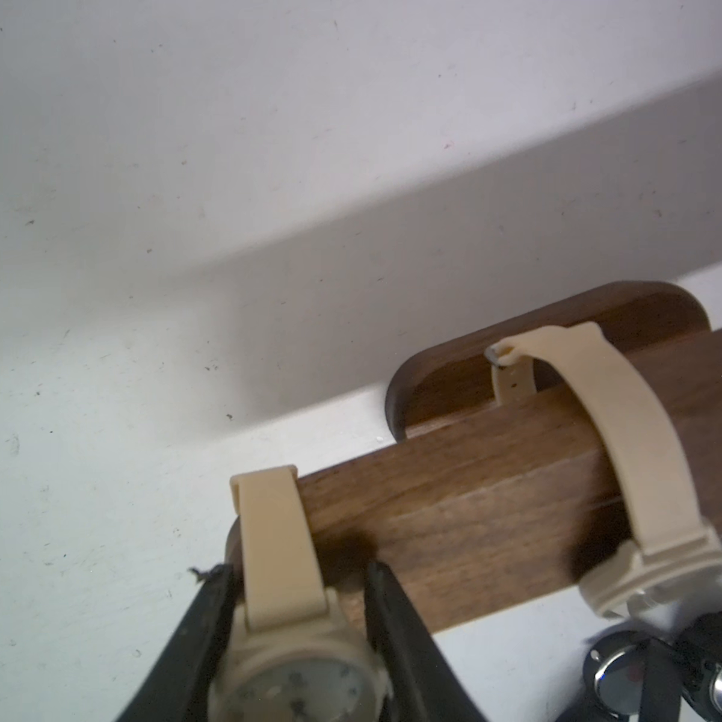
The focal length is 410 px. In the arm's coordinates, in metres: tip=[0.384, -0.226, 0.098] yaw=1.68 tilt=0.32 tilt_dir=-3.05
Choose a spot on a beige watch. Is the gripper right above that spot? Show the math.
Beige watch: pixel (301, 668)
Spot straight below the gripper: (304, 585)
Error right in the picture: about 0.000 m
Error up in the picture: about 0.005 m, after correcting for the viewing angle (in raw pixels, the point is below the landing spot)
Picture right, in the arm's axes = (cos(yaw), sin(yaw)) = (cos(1.68), sin(1.68)) = (-0.109, 0.994)
Picture up, in the arm's axes = (-sin(yaw), cos(yaw)) = (-0.994, -0.109)
Move = error right * picture right + error up * picture up = 0.000 * (-0.109, 0.994) + 0.005 * (-0.994, -0.109) = (-0.005, -0.001) m
New position = tip + move = (0.384, -0.226) + (-0.005, -0.001) = (0.379, -0.227) m
Length of the move = sqrt((-0.005)^2 + (-0.001)^2) = 0.005 m
Lined up (within 0.02 m)? 0.005 < 0.02, so yes
